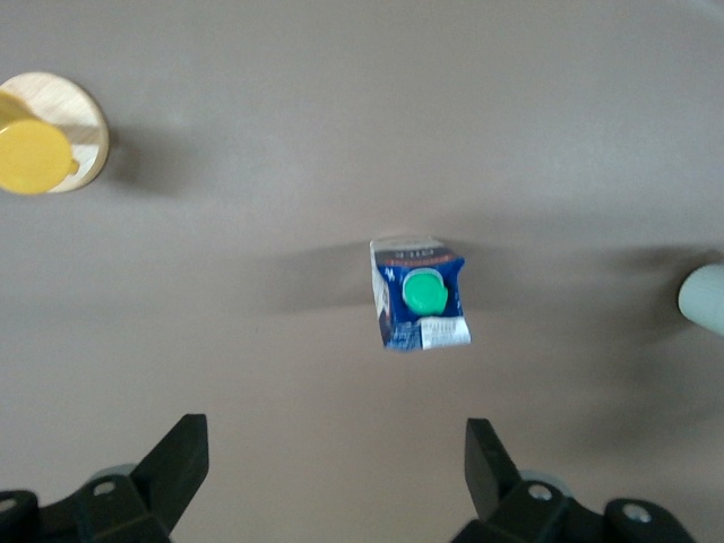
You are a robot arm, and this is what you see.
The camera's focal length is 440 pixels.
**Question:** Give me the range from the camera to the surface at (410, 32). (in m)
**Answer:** Approximately 0.492 m

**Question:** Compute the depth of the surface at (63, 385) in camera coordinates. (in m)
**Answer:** Approximately 0.557 m

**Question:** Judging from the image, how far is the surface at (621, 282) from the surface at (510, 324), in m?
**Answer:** Approximately 0.150 m

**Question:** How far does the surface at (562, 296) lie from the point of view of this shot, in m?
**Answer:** Approximately 0.555 m

